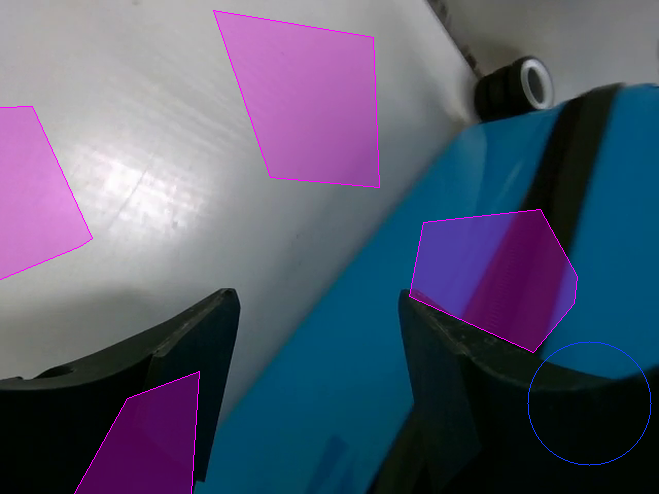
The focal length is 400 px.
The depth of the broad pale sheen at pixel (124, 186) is 6.4 inches.
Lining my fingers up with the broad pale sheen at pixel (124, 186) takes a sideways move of 3.1 inches to the left.
